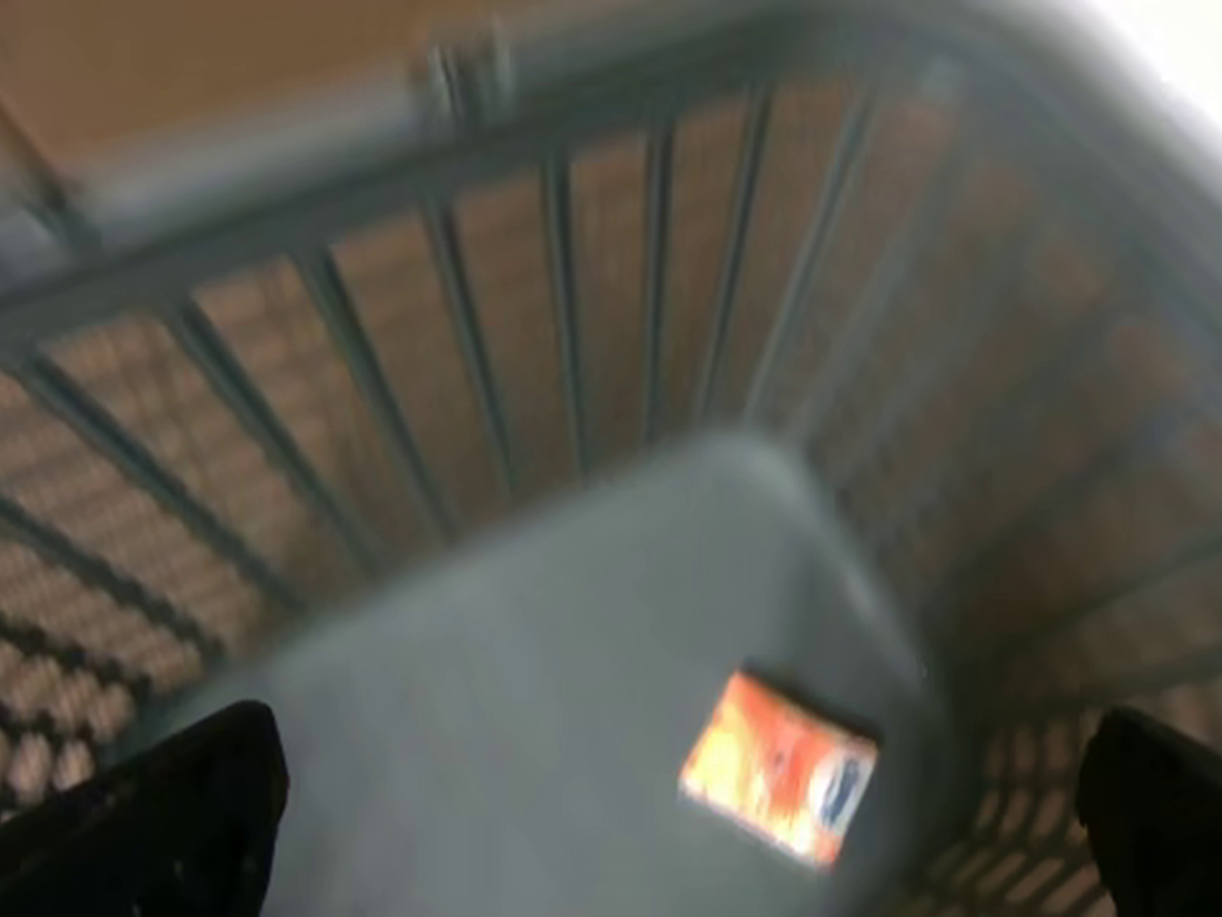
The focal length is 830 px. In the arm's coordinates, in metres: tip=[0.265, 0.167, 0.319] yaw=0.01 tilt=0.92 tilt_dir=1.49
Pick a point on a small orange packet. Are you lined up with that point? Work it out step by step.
Small orange packet: at (777, 767)
Going straight down, the gripper lands at: (589, 839)
Offset right in the image ≈ 0.081 m
Offset up in the image ≈ 0.030 m
Image right, in the arm's axes = (cos(yaw), sin(yaw)) = (cos(0.01), sin(0.01)) = (1.000, 0.010)
Image up, in the arm's axes = (-sin(yaw), cos(yaw)) = (-0.010, 1.000)
Move = offset right × image right + offset up × image up = 0.081 × (1.000, 0.010) + 0.030 × (-0.010, 1.000) = (0.081, 0.031) m
Target = tip + move = (0.265, 0.167) + (0.081, 0.031) = (0.346, 0.198) m
Length of the move = √(0.081² + 0.031²) = 0.087 m
Lined up (within 0.02 m)? 0.087 ≥ 0.02, so no
